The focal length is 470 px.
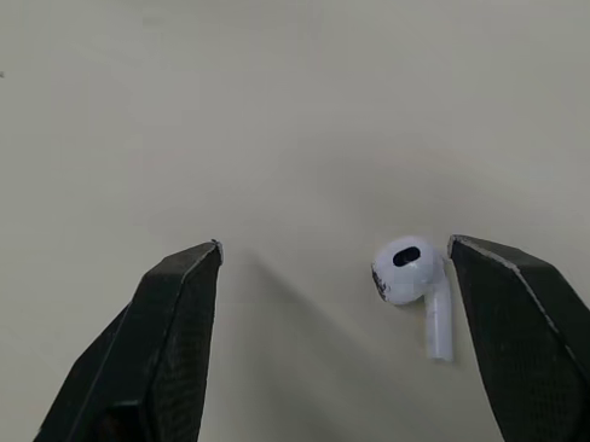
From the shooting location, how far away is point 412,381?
4.13 inches

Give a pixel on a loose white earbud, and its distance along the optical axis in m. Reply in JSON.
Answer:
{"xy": [409, 274], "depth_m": 0.108}

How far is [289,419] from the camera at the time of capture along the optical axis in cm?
10.3

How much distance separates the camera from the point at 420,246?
4.35 inches

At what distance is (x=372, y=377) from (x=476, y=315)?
29mm

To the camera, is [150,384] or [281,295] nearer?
[150,384]

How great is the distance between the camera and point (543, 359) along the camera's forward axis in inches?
2.62

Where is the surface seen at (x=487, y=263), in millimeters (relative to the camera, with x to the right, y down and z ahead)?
(35, 8, 85)

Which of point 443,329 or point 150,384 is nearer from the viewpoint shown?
point 150,384

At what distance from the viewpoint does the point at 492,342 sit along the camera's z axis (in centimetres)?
8.2

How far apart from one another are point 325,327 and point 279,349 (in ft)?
0.038

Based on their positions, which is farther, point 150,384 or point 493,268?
point 493,268

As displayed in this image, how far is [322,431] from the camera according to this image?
102mm

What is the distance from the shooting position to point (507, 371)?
7.6 centimetres

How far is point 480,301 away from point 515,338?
0.014m

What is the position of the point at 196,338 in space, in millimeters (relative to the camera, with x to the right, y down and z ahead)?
(-17, 20, 80)

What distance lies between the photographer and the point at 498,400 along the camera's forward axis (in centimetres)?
8.0

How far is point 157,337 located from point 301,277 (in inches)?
2.02
